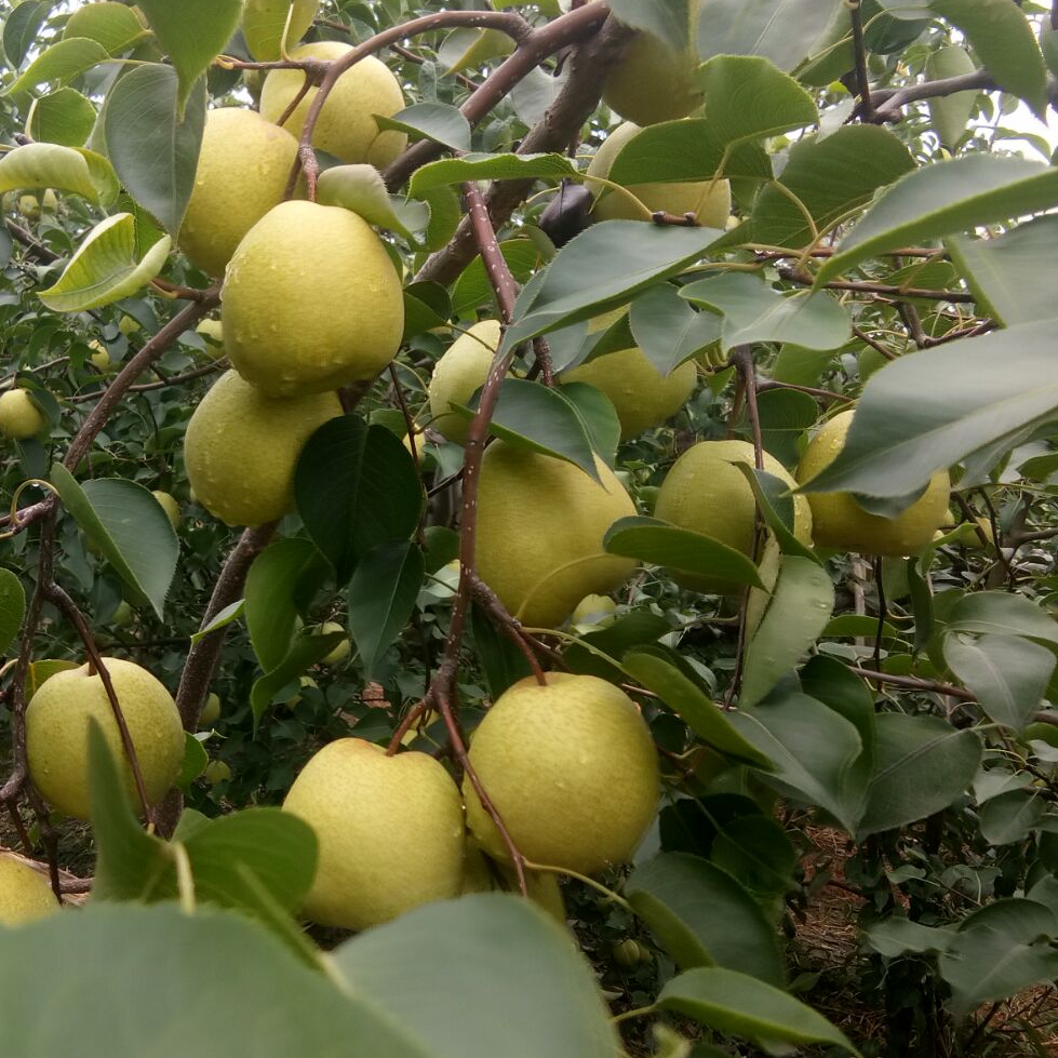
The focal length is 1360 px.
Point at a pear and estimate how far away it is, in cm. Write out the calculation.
Position in the image: (311, 300)
Edges: (286, 397), (332, 208)
Size in the image = √((332 − 286)² + (397 − 208)²) = 195 px
Real size ≈ 8.5 cm
Depth = focal length × real size / size in the image = 1360 × 8.5 / 195 = 59.3 cm
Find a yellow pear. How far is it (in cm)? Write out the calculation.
Position in the image: (376, 831)
Edges: (363, 740), (388, 919)
Size in the image = √((388 − 363)² + (919 − 740)²) = 181 px
Real size ≈ 7.0 cm
Depth = focal length × real size / size in the image = 1360 × 7.0 / 181 = 52.6 cm
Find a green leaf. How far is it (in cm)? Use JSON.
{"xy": [991, 197], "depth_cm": 39.4}
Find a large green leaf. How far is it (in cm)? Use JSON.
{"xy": [978, 402], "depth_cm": 44.2}
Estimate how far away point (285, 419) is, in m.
0.689
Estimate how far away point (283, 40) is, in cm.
74.8
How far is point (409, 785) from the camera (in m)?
0.535
